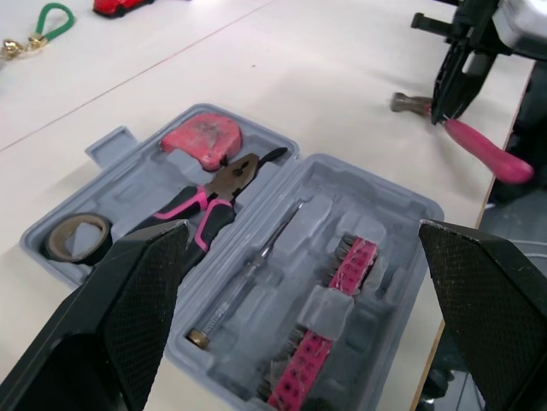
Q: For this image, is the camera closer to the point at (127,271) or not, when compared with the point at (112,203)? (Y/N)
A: Y.
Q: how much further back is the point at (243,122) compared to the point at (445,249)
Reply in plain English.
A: The extra depth of the point at (243,122) over the point at (445,249) is 225 millimetres.
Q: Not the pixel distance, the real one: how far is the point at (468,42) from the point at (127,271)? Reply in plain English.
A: Measured in 3D, the distance from the point at (468,42) to the point at (127,271) is 324 millimetres.
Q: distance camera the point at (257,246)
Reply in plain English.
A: The point at (257,246) lies at roughly 237 millimetres from the camera.
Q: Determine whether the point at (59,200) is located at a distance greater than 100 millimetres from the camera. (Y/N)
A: Y.
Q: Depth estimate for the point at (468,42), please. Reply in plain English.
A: Judging by eye, the point at (468,42) is 279 millimetres from the camera.
